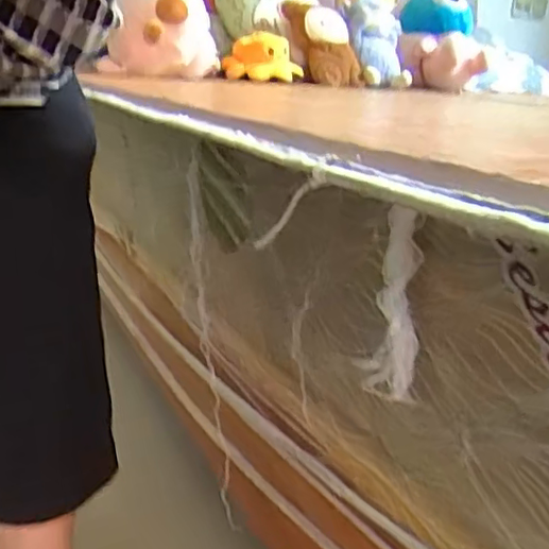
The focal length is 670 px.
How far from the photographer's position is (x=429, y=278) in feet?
0.94

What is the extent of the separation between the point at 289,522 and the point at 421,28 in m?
1.61

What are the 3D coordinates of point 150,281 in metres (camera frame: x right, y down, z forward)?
(-0.128, 0.008, 0.686)

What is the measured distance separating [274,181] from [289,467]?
0.594 ft

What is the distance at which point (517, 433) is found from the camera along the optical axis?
0.816 feet

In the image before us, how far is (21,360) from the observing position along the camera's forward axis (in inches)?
18.32

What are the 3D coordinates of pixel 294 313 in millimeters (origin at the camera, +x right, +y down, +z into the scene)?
(12, 24, 401)

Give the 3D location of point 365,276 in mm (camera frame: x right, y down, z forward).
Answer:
(46, 1, 332)

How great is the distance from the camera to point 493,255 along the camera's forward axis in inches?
9.98

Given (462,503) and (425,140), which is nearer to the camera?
(462,503)

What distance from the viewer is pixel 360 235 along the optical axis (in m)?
0.33

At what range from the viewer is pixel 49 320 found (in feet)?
1.51

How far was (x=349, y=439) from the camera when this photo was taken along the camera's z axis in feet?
1.17

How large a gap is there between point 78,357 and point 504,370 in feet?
1.02

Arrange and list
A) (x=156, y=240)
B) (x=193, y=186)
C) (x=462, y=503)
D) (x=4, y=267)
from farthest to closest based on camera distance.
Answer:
(x=156, y=240) > (x=193, y=186) > (x=4, y=267) > (x=462, y=503)

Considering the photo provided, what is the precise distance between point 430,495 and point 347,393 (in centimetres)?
7.4

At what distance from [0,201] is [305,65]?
3.797 ft

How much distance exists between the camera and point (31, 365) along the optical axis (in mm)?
467

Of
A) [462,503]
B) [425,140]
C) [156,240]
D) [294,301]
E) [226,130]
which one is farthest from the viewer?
[425,140]

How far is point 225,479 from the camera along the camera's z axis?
509mm

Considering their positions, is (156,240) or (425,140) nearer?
(156,240)

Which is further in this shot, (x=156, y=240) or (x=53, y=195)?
(x=156, y=240)

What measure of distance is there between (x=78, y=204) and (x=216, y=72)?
1.05 metres
